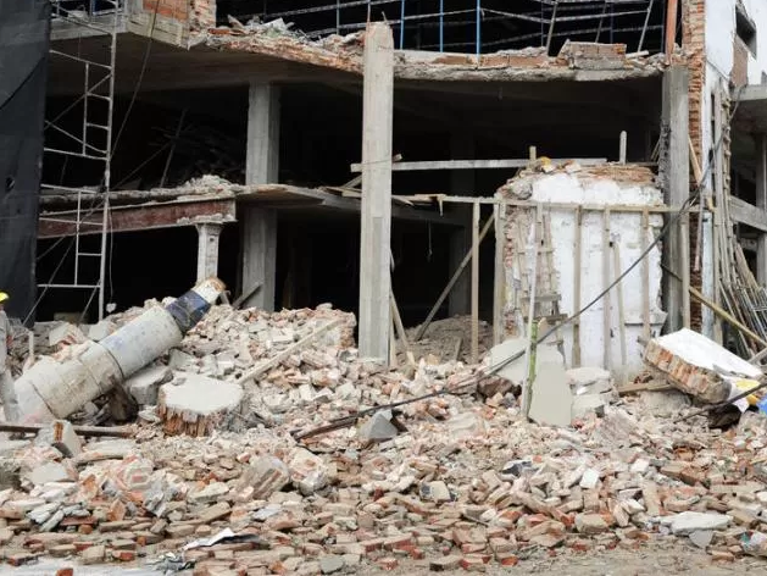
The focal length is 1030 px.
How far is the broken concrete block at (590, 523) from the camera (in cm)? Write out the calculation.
Edge pixels: (573, 524), (611, 524)
Physical span ≈ 28.3 cm
Span in pixels = 611 − 573 = 38 px
Distance = focal length × physical span / span in pixels = 1030 × 28.3 / 38 = 767.1 cm
